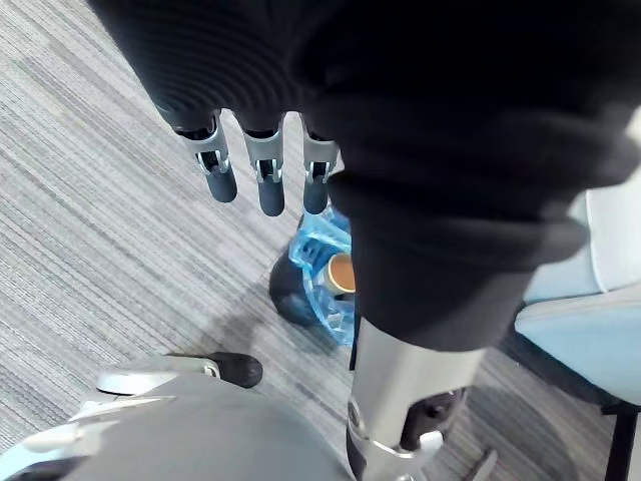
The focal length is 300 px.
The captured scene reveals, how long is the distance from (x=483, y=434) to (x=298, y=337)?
459mm

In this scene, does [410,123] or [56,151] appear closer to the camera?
[410,123]

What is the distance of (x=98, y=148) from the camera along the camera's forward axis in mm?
571

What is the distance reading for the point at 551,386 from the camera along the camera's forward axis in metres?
0.764

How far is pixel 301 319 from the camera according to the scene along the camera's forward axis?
0.603m

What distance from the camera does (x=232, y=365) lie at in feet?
1.753

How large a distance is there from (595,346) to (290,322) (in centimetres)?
65.3

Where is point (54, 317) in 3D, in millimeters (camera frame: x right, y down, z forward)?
(-445, 108, 490)

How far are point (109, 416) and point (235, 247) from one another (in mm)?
449

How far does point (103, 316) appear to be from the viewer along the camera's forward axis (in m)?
0.510

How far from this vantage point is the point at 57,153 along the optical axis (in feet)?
1.797

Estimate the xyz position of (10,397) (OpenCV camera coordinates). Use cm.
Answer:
(-47.8, 22.1, 44.5)

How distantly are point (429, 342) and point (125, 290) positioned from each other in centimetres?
59.8

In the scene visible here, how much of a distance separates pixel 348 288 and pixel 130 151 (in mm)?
500

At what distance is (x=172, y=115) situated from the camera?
114 millimetres

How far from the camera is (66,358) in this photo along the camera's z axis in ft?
1.576

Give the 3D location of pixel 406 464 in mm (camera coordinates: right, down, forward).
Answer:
(24, 67, 95)

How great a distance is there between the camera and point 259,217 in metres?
0.633

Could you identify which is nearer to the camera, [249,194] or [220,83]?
[220,83]

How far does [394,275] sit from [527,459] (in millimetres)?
885

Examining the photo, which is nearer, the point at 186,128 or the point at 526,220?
the point at 526,220

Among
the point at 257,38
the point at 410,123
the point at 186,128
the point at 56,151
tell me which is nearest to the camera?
the point at 410,123

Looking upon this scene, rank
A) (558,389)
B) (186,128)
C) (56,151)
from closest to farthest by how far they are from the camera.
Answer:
(186,128) < (56,151) < (558,389)
